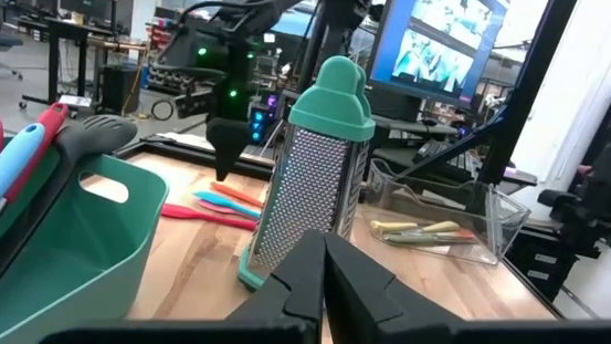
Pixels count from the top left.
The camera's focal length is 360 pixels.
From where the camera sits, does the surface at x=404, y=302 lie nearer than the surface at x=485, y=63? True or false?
true
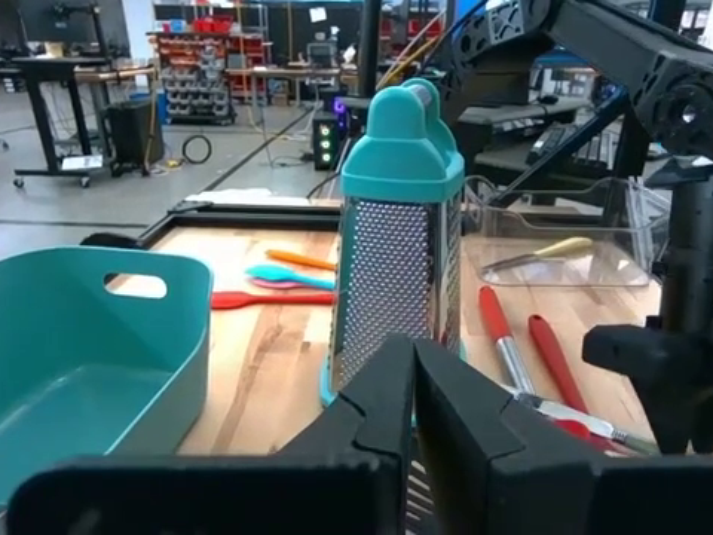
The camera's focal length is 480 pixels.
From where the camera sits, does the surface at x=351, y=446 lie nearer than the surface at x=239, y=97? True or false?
true
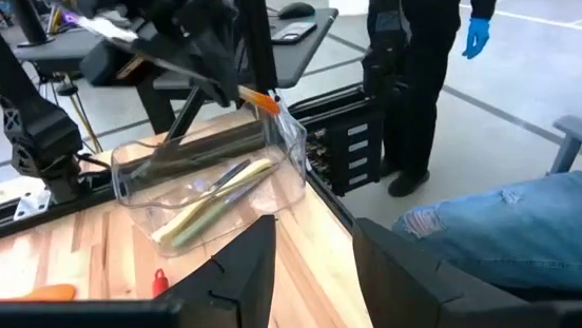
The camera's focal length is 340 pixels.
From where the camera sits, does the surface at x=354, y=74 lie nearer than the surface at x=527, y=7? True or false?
true
